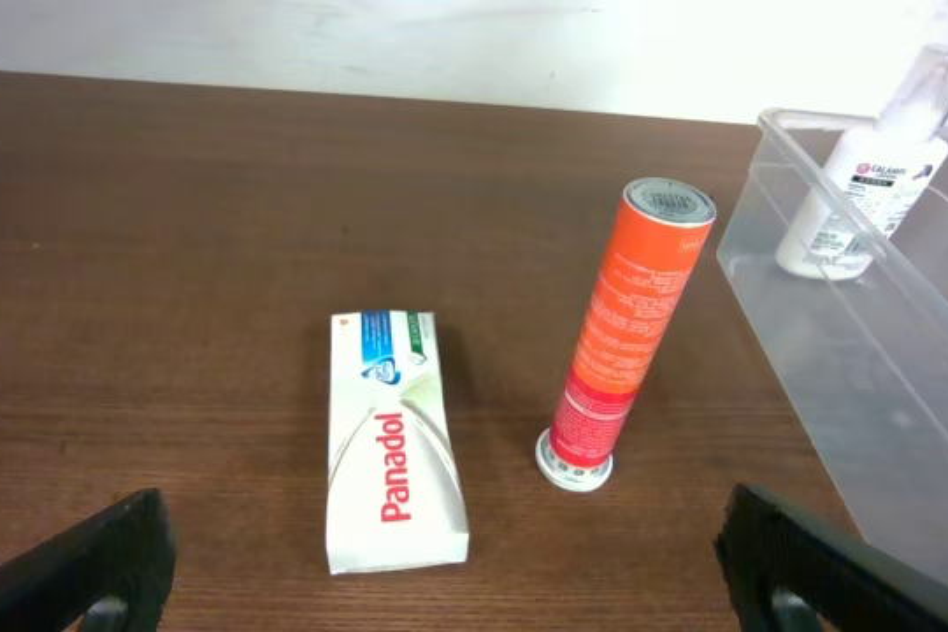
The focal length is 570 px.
- Looking at the fingertips, which is closer: the white Panadol box @ (x=394, y=492) or the white Calamol bottle @ (x=890, y=155)?
- The white Panadol box.
